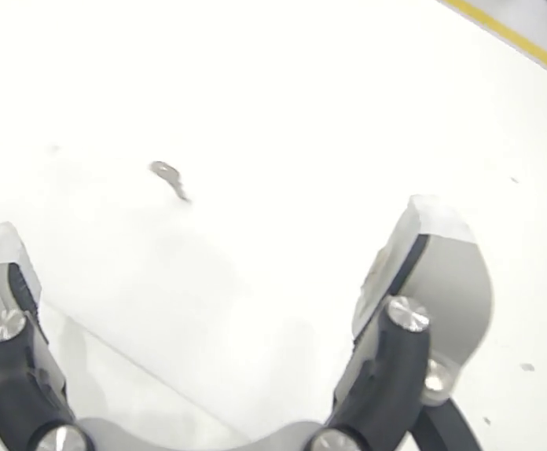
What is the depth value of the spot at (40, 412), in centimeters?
6.2 cm
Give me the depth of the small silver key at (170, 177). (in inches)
8.8 in
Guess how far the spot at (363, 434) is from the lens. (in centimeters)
7.1 cm
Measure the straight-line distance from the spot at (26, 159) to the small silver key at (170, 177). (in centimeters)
9.1 cm
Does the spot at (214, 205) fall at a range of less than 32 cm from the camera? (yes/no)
Yes
